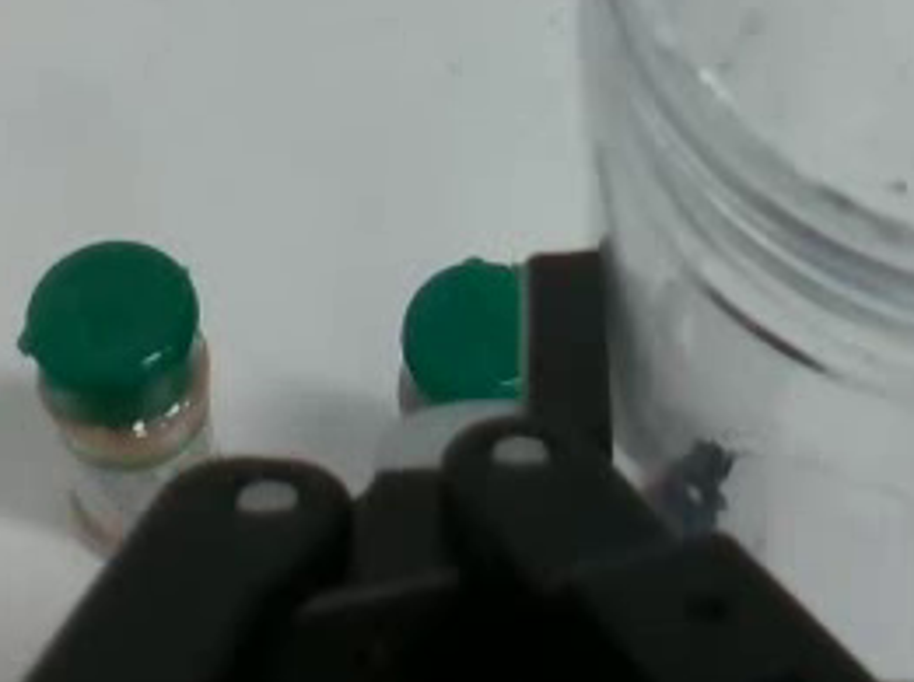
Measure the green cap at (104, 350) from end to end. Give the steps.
Physical size ≈ 3.9 cm
Edge pixels: (84, 417), (137, 243)
Apparent size = √((137 - 84)² + (417 - 243)²) = 182 px
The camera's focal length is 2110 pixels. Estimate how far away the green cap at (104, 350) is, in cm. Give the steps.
Distance from the camera = focal length × physical size / apparent size = 2110 × 3.9 / 182 = 45.2 cm
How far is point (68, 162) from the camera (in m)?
0.59
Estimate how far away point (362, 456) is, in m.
0.55
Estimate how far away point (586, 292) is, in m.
0.18
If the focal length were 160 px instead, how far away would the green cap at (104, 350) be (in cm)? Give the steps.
Distance from the camera = focal length × physical size / apparent size = 160 × 3.9 / 182 = 3.4 cm
